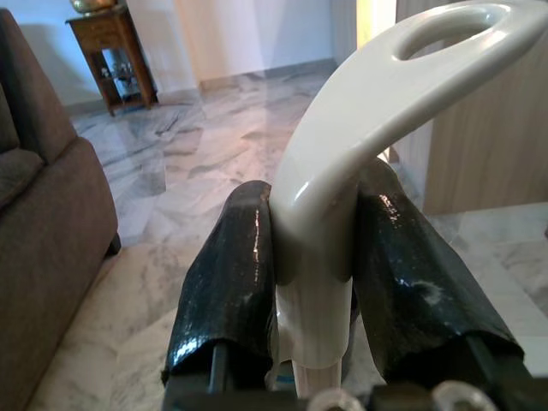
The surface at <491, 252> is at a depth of 102.7 cm.
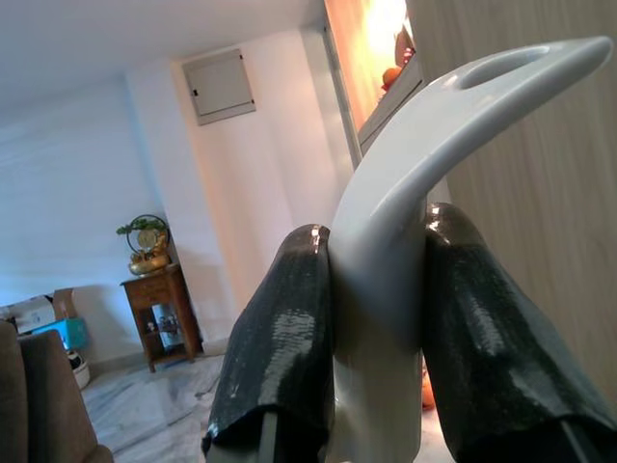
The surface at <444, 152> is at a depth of 6.2 cm.
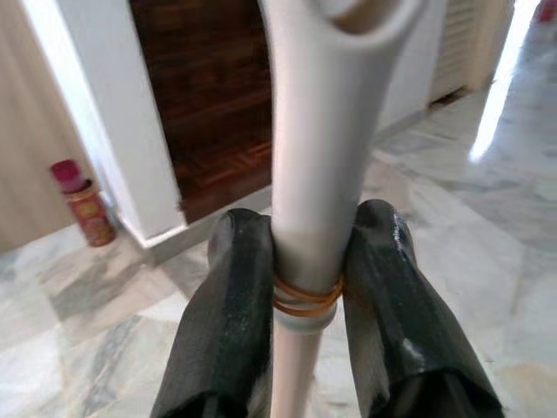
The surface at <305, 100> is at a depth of 6.5 cm.
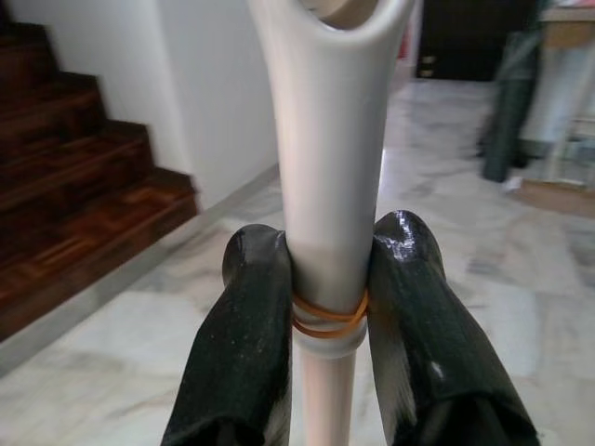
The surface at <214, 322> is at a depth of 7.0 cm.
